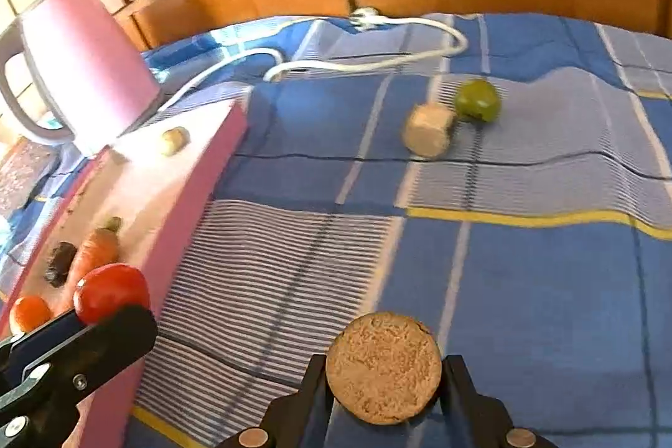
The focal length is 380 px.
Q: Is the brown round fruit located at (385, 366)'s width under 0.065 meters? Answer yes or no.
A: yes
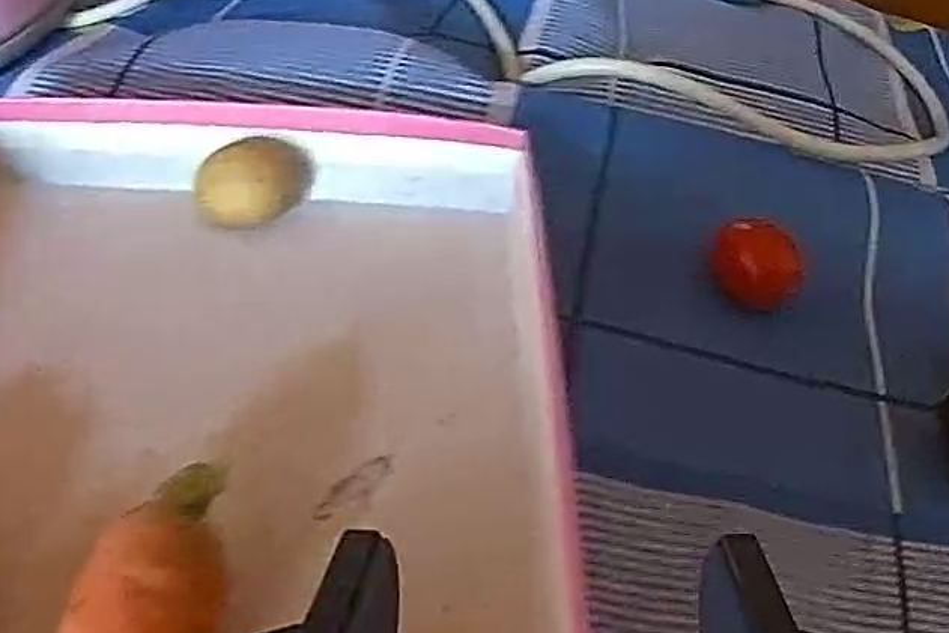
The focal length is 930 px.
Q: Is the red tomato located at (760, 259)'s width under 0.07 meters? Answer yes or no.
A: yes
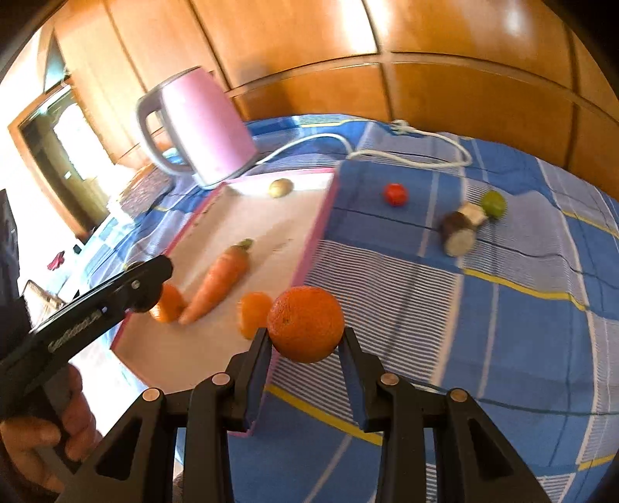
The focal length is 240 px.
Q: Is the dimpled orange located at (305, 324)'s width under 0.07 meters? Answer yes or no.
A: yes
